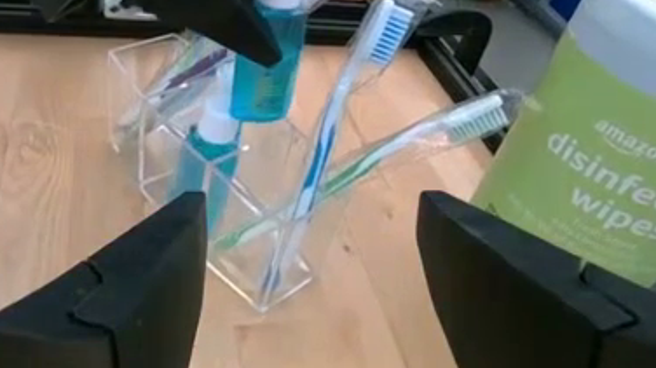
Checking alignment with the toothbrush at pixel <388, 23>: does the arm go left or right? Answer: Right.
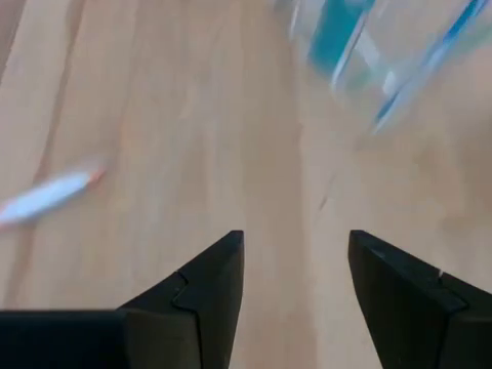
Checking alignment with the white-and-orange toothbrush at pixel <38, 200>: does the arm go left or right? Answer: Left.
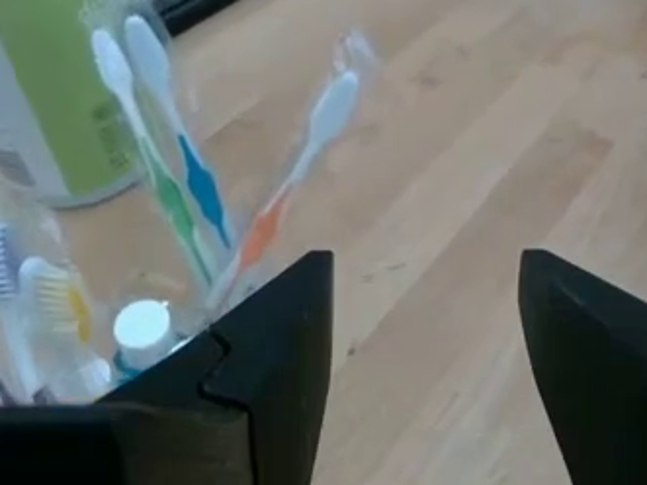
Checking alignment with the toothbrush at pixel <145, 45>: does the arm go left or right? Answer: Left.
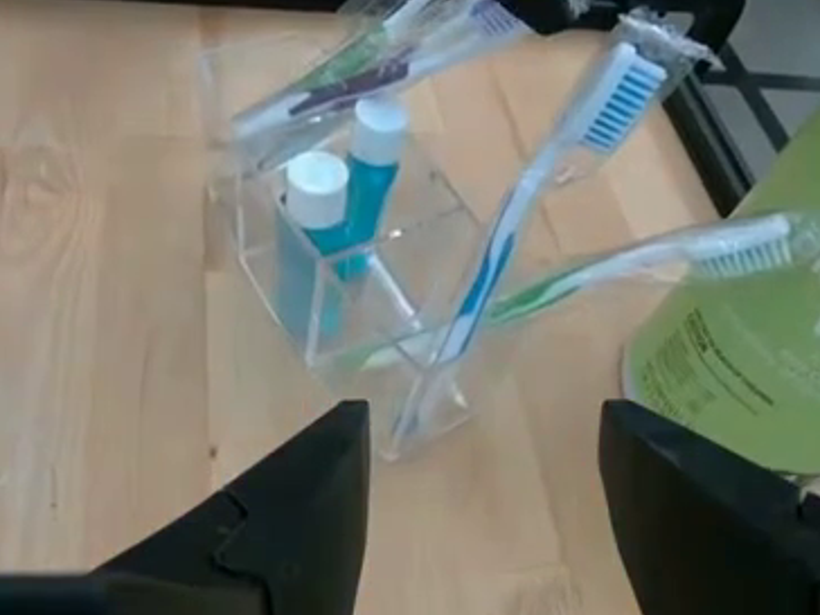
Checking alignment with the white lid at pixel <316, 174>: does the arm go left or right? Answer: Left.
